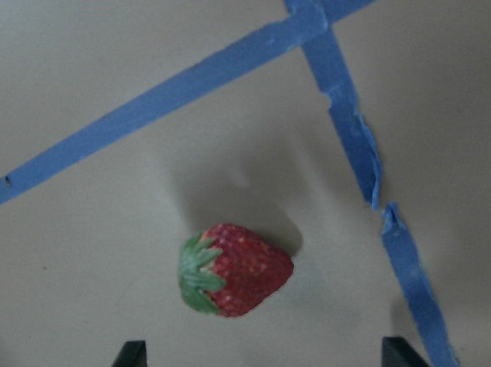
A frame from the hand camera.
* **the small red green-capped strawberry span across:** 0.036 meters
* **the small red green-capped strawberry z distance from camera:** 0.136 meters
